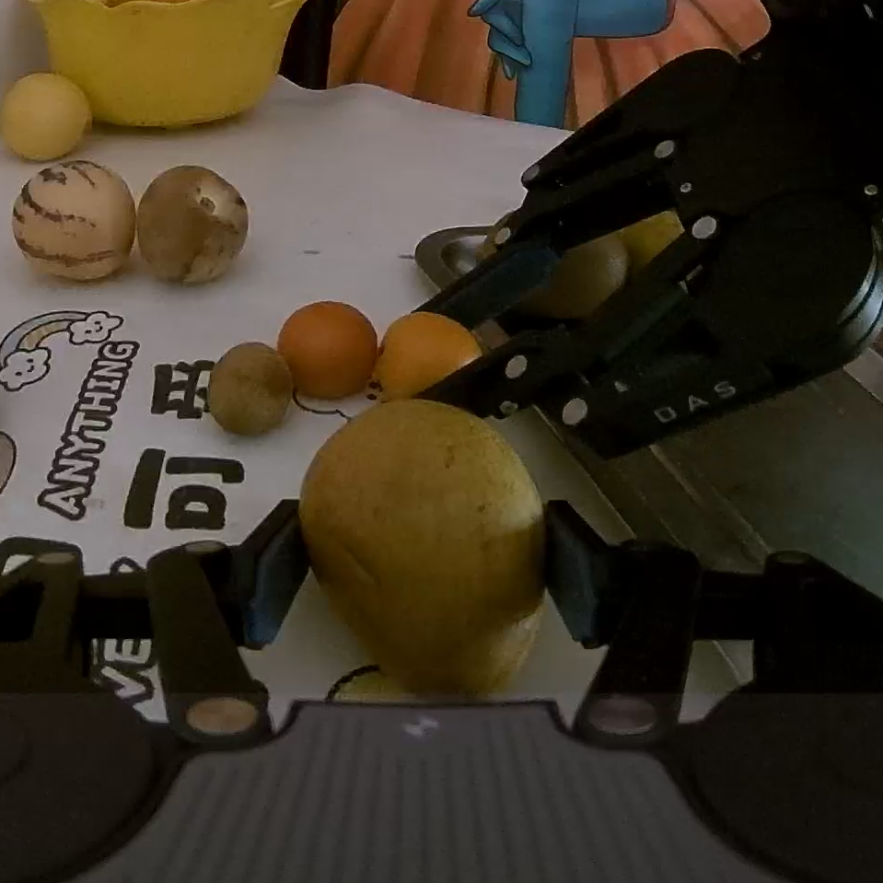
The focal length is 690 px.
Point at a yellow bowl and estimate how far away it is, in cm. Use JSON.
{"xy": [167, 53], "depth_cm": 37.5}
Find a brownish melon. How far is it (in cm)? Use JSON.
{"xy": [191, 223], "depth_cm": 25.6}
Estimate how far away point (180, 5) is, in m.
0.350
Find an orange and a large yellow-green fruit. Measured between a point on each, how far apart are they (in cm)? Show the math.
Orange: pixel (425, 348), depth ≈ 21.2 cm
Large yellow-green fruit: pixel (421, 525), depth ≈ 12.9 cm
Offset in the image plane ≈ 3.5 cm
Depth offset = 21.2 - 12.9 = 8.3 cm
Straight-line distance = √(offset in the image plane² + depth offset²) = √(3.5² + 8.3²) = 9.0 cm
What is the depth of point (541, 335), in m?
0.183
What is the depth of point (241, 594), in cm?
10.7
